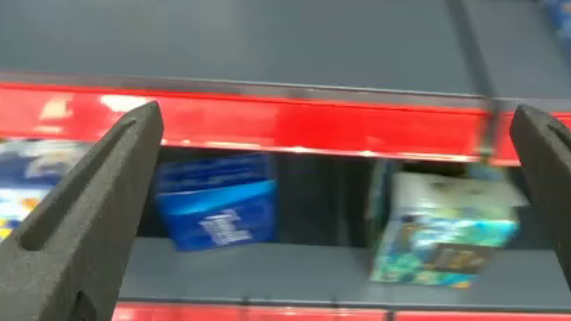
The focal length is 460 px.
the blue box at x=212, y=191 width across (cm): 14.6
the blue box at x=212, y=191 distance from lens (cm): 57.2
